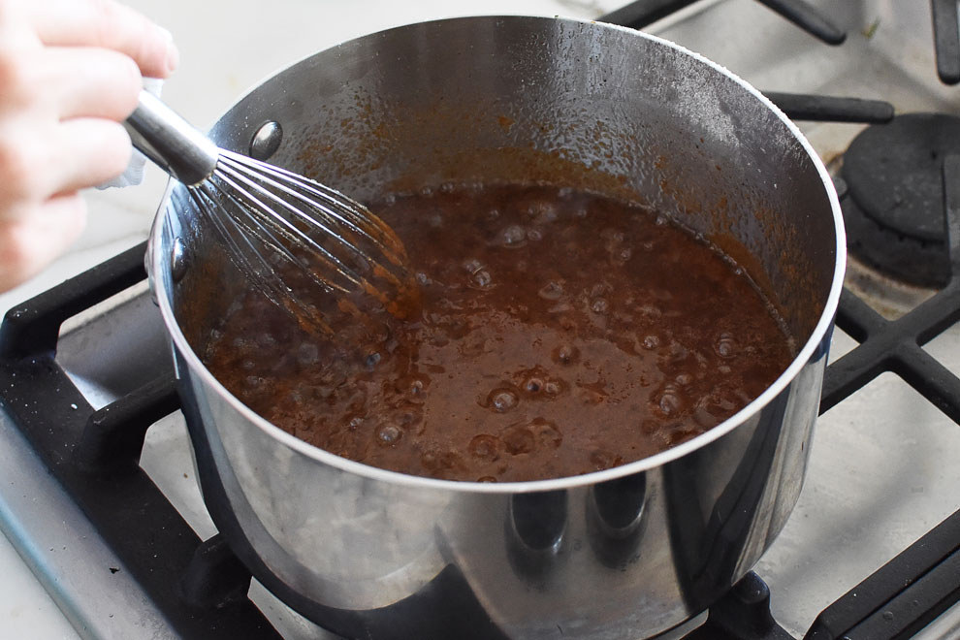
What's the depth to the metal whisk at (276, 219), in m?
0.598 metres

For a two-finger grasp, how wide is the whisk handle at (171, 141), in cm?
1.5 centimetres

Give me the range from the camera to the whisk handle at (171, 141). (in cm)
47.5 centimetres

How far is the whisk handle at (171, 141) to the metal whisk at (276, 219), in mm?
125 millimetres

